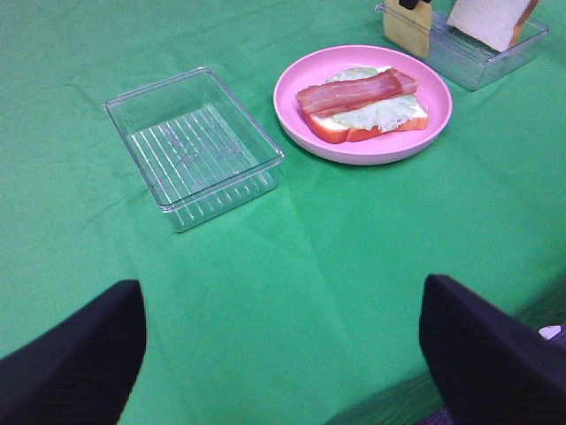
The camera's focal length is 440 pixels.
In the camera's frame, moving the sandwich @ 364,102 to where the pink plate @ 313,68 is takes 2 inches to the left, 2 inches up and 3 inches forward.
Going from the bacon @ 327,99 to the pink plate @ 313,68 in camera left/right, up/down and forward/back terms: 0 inches to the left, 2 inches up and 3 inches forward.
